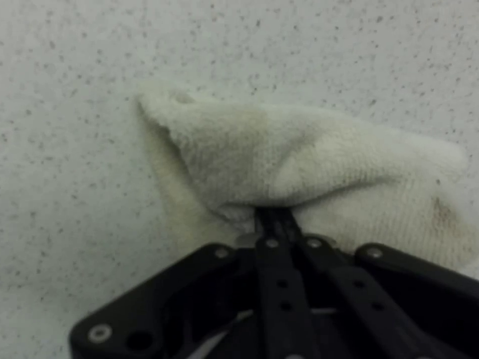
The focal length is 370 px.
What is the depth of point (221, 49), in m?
0.150
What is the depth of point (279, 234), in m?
0.137
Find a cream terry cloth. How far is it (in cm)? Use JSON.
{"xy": [363, 176], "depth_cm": 14.4}
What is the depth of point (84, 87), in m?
0.148
